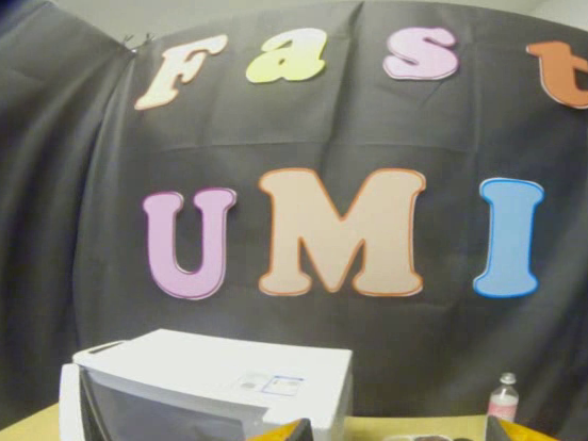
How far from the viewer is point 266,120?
0.814m

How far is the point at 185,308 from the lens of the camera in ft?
2.665

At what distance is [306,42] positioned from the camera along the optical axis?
0.828 meters

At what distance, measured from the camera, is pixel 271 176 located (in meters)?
0.777

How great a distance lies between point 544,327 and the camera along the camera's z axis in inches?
22.78

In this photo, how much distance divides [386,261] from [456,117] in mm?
413

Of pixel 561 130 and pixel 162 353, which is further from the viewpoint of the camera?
pixel 561 130

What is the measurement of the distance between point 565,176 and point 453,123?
305 millimetres

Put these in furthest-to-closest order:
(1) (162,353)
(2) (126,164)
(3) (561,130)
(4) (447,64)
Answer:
(2) (126,164) → (4) (447,64) → (3) (561,130) → (1) (162,353)

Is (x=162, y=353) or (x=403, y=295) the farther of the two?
(x=403, y=295)

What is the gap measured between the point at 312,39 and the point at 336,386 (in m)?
0.925

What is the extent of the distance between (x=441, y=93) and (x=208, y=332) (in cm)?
86.2

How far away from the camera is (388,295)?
26.93 inches

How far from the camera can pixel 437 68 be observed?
71.8 cm

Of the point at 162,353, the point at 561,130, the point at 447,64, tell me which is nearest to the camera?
the point at 162,353

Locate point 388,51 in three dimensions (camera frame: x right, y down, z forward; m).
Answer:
(0.195, -0.507, 0.757)

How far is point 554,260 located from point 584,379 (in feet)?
1.315

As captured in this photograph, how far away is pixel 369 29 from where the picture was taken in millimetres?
786

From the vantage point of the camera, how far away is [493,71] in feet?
2.203

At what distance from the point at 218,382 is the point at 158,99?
2.939 feet

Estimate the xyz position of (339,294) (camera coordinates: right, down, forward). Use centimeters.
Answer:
(9.6, 18.1, 71.2)

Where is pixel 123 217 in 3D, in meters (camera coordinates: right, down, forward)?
(-0.496, -0.033, 0.881)
